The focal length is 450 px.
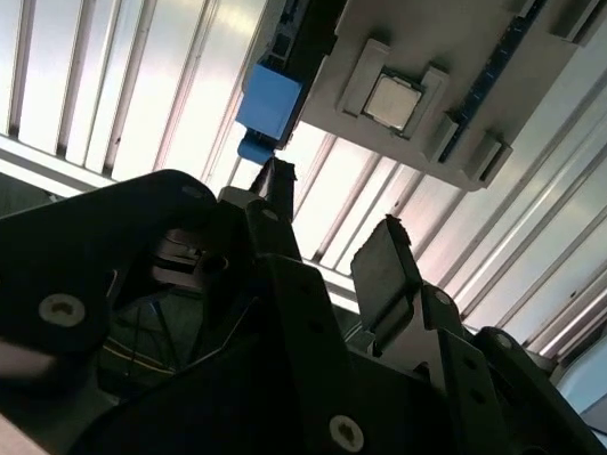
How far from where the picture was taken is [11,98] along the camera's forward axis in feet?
1.19

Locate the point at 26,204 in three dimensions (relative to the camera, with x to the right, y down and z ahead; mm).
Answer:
(-850, -70, 1378)

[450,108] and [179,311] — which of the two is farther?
[179,311]

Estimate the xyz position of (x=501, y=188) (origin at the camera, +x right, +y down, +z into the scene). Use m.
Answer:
(0.166, -0.032, 0.380)

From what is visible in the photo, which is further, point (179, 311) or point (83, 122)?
point (179, 311)

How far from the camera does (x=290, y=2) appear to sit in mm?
178

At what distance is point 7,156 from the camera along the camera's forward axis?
1.265 ft

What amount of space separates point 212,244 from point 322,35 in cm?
11.1

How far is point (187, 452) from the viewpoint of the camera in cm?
6.0

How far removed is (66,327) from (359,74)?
0.30 m

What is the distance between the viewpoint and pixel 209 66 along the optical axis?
1.121 ft

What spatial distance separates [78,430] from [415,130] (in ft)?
1.04

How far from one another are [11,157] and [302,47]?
0.32m

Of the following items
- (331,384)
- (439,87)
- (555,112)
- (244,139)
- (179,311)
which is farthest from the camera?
(179,311)

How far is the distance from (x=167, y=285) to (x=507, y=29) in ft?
1.00

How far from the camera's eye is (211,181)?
39.0 cm

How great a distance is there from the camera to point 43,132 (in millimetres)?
374

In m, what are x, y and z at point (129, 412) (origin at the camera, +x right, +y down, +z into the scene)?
(-0.024, 0.025, 0.061)

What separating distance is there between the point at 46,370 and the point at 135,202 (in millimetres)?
42

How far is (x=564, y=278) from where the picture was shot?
1.382 ft

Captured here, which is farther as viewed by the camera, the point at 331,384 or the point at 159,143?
the point at 159,143

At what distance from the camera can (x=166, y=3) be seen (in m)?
0.32

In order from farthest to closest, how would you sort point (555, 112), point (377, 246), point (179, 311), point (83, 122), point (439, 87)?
1. point (179, 311)
2. point (83, 122)
3. point (555, 112)
4. point (439, 87)
5. point (377, 246)
